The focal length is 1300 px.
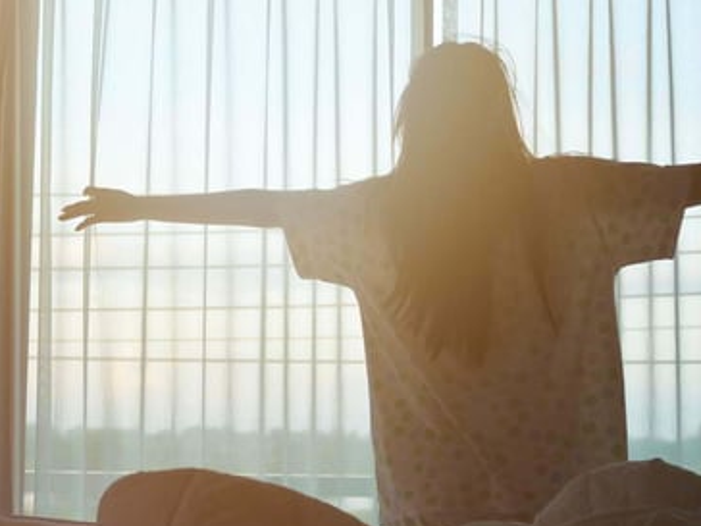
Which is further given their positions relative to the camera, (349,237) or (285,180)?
(285,180)

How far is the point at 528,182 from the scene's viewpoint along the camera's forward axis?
218 cm

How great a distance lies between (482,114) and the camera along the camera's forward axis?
2190 millimetres

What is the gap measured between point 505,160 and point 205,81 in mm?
1384

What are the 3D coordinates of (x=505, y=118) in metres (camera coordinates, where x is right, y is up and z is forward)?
(0.26, 0.24, 2.20)

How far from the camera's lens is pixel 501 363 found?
7.14ft

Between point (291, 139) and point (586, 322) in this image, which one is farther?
point (291, 139)

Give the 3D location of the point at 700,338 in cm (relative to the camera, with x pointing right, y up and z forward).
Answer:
(88, -19, 334)

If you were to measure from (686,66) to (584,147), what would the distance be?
13.5 inches

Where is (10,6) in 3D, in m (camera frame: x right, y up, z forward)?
(-0.90, 0.68, 3.37)

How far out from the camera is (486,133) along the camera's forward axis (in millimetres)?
2175

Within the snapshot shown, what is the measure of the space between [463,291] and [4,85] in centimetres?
174

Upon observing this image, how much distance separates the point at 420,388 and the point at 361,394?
110 cm

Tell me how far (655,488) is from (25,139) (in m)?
2.44

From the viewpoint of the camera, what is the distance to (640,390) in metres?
3.33

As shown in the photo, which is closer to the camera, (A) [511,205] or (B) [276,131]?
(A) [511,205]

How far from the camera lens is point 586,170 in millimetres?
2200

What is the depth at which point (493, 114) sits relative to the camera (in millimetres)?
2195

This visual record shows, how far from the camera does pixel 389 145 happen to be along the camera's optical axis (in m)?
3.32

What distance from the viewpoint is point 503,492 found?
2.20 metres

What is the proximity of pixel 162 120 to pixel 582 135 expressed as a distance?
1.08 metres
